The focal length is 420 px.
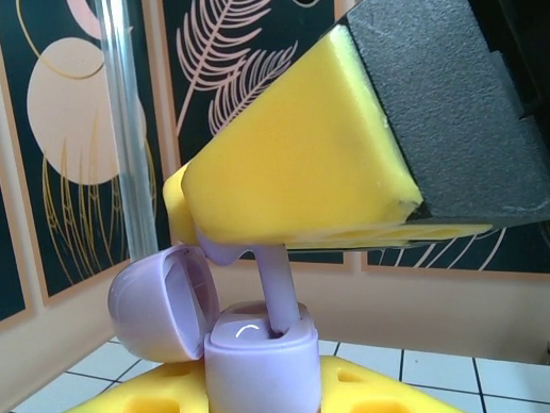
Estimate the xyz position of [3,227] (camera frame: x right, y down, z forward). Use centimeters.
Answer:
(-38.9, 3.0, 58.6)

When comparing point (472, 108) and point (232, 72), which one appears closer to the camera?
point (472, 108)

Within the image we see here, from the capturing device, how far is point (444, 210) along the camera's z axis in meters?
0.07

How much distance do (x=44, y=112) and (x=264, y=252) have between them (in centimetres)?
69.7

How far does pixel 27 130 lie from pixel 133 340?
0.66 m

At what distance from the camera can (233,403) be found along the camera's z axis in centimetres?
7.2

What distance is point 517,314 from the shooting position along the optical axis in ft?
2.18

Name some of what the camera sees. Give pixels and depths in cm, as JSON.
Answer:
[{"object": "lilac case", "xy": [262, 391], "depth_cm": 7.1}, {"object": "lid", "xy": [160, 308], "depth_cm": 7.9}, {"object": "lilac bud", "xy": [278, 284], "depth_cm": 8.2}]

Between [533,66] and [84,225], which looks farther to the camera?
[84,225]

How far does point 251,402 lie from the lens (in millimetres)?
71

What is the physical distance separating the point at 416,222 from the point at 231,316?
0.04 metres

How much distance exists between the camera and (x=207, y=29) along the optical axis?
74.2 centimetres

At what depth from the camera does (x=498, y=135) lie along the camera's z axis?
0.248 feet

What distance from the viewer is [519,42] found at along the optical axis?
0.09 m

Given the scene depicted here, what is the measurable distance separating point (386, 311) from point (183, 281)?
2.302 feet

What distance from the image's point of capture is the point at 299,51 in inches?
27.51

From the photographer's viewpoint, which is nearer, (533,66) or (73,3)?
(533,66)

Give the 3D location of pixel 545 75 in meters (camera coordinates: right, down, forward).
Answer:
(0.059, -0.029, 0.094)
